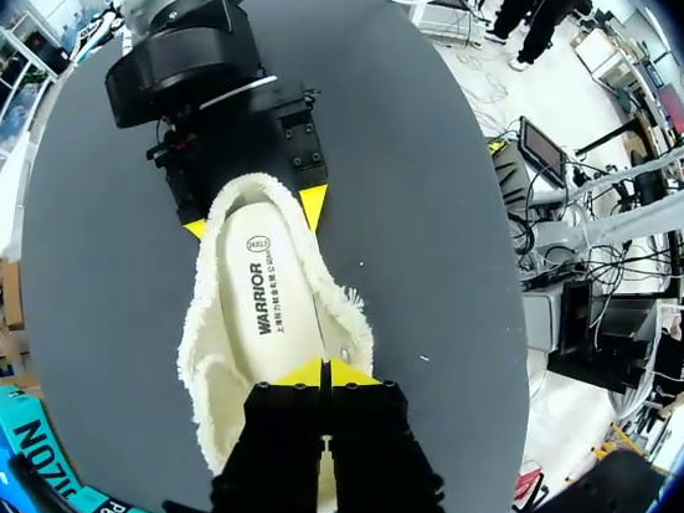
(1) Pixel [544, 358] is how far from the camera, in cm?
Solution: 101.3 centimetres
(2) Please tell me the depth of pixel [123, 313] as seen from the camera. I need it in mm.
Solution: 186 millimetres
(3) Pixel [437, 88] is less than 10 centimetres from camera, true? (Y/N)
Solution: N
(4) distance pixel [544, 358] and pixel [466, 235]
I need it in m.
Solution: 1.378 metres
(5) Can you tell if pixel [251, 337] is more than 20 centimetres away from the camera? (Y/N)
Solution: N
